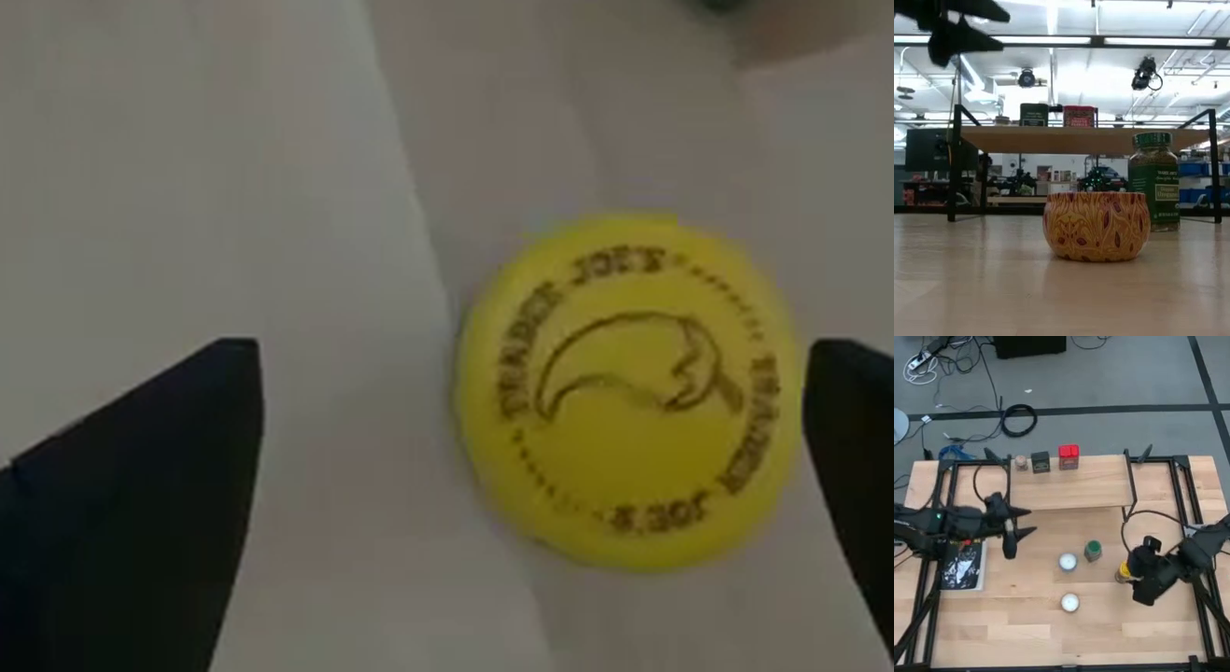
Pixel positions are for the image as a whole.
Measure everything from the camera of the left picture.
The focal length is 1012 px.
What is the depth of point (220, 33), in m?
0.266
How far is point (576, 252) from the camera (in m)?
0.151
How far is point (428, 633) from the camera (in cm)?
23.9
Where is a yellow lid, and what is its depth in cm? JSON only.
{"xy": [632, 388], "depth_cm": 14.5}
